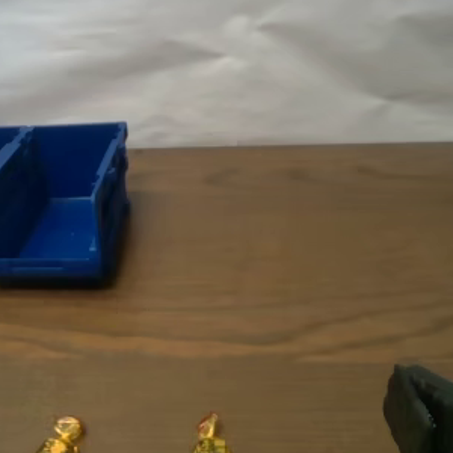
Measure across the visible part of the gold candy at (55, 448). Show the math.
Actual size ≈ 2.1 cm
Edge pixels: (39, 447), (79, 451)
Apparent size = √((79 − 39)² + (451 − 447)²) = 40 px
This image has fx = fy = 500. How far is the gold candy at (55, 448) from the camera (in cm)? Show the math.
Distance from the camera = focal length × actual size / apparent size = 500 × 2.1 / 40 = 26.2 cm
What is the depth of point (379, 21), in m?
0.507
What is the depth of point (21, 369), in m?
0.319
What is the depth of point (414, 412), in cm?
8.9
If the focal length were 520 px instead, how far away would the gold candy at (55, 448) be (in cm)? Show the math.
Distance from the camera = focal length × actual size / apparent size = 520 × 2.1 / 40 = 27.3 cm
